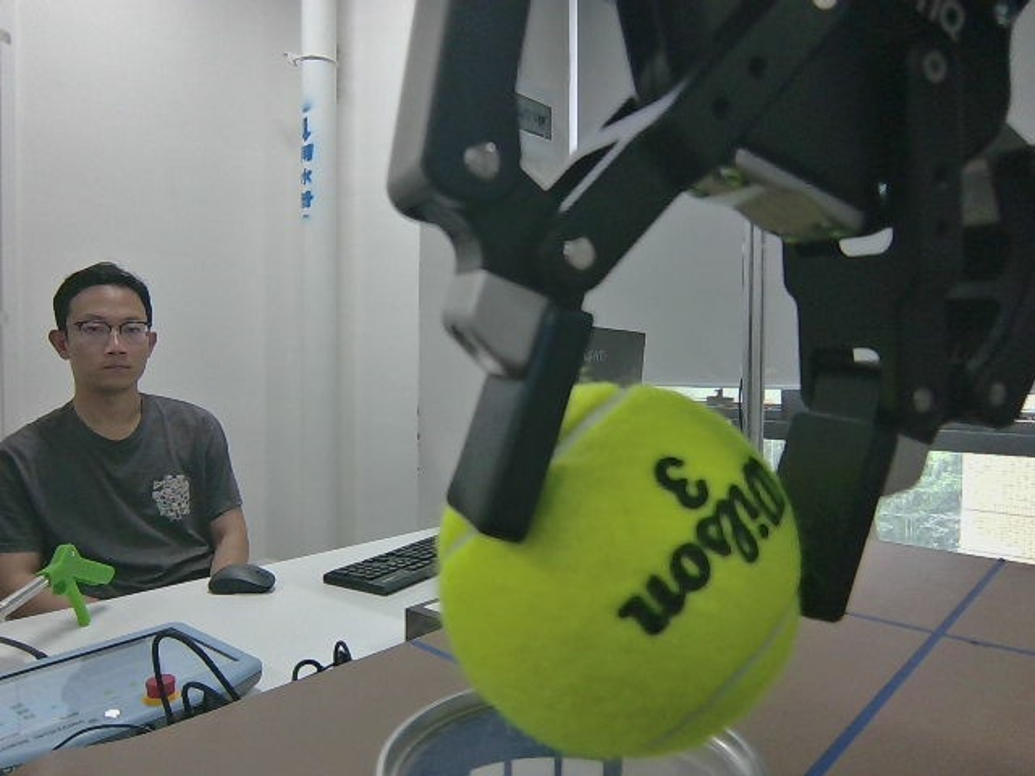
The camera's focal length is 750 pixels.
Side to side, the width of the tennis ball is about six centimetres.
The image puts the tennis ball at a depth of twelve centimetres.
